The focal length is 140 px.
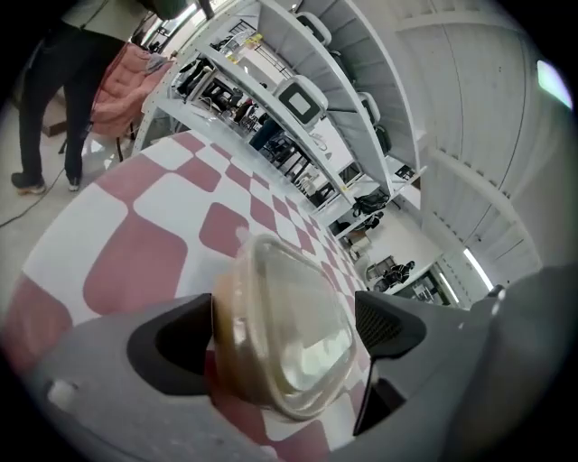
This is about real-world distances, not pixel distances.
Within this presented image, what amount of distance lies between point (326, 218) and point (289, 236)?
6.388 ft

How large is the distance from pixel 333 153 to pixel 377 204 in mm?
4073

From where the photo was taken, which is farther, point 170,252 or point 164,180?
point 164,180

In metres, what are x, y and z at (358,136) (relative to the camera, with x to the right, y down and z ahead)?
(0.672, -0.898, 1.069)

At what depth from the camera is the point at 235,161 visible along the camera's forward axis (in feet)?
1.19

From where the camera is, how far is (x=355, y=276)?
0.57 meters

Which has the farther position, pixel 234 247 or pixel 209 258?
pixel 234 247

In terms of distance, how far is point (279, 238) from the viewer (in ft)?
0.91

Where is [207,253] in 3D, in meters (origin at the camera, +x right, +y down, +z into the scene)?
(-0.089, 0.025, 0.136)

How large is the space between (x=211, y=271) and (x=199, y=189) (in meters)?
0.13

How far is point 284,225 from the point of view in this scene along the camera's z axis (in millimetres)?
342

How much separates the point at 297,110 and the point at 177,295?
1.03 metres

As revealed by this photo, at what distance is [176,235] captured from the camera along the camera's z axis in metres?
0.12

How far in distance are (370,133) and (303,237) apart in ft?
3.55

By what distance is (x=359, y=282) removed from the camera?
56.6cm

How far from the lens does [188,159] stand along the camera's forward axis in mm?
202

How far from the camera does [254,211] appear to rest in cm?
27.1

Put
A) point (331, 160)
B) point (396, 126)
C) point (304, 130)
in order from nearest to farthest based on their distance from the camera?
point (304, 130) < point (396, 126) < point (331, 160)

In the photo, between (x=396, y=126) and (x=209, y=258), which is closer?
(x=209, y=258)

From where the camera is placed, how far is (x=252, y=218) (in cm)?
24.9

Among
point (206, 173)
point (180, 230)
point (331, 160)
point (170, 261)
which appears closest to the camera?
point (170, 261)

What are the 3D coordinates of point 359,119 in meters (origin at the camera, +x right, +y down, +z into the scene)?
(0.545, -0.851, 0.803)

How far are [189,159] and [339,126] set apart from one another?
5.456 ft
